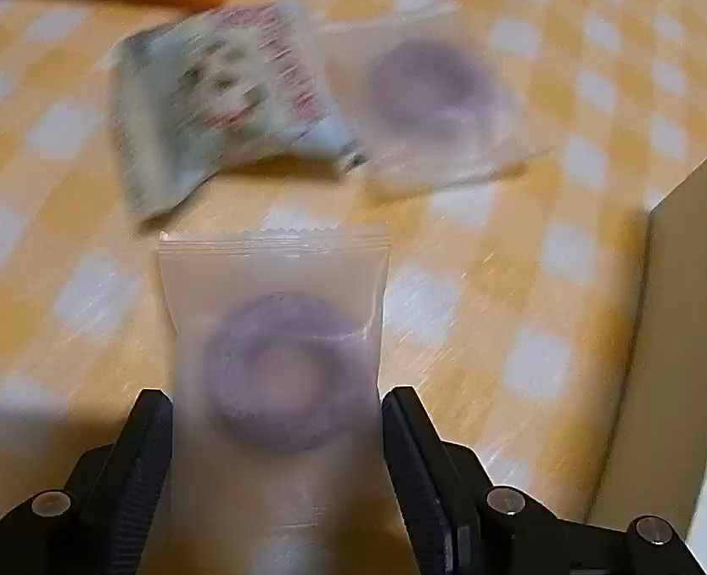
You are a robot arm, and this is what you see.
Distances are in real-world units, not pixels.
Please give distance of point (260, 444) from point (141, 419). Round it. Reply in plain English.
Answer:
The estimated distance from point (141, 419) to point (260, 444) is 3 cm.
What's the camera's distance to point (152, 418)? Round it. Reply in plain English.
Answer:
Point (152, 418) lies at roughly 9 cm from the camera.
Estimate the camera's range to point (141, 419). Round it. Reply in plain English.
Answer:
From the lens, point (141, 419) is about 9 cm away.
